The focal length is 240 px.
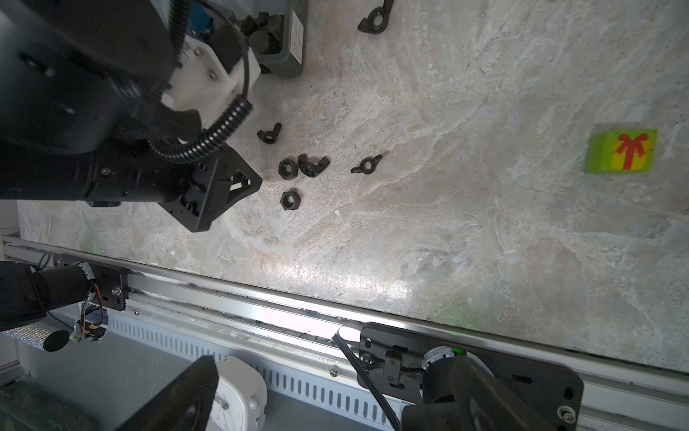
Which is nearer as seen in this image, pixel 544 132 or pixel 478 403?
pixel 478 403

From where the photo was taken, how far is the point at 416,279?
261mm

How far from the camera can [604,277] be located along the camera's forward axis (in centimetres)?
20.9

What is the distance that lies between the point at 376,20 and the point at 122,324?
579 millimetres

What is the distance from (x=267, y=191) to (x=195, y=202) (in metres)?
0.120

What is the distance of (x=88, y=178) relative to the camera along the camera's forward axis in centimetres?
14.2

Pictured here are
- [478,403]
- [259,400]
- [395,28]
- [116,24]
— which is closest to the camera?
[478,403]

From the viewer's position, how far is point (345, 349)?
26.1 centimetres

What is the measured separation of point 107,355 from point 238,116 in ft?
1.833

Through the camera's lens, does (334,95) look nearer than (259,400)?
Yes

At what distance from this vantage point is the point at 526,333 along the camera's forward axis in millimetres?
233

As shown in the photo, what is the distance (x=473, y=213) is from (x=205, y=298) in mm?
368

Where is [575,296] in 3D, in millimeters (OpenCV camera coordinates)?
(217, 59, 217)

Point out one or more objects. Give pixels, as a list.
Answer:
- red-ribboned gift (622, 152)

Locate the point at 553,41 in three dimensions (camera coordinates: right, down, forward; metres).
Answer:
(0.185, -0.146, 0.203)

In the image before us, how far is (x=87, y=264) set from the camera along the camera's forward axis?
0.428 m

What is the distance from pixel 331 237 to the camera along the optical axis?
288mm

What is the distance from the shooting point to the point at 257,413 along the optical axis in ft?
0.998
